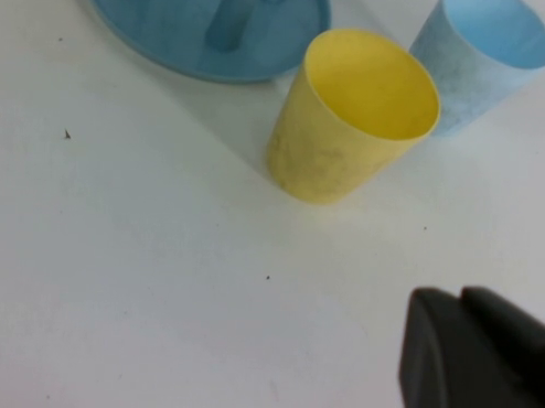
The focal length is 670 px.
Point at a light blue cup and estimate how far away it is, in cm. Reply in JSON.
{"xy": [480, 30], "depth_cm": 45.2}
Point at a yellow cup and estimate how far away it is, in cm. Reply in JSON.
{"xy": [362, 104], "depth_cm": 40.2}
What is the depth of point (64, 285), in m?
0.33
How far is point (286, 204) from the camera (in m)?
0.40
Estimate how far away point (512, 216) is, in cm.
45.0
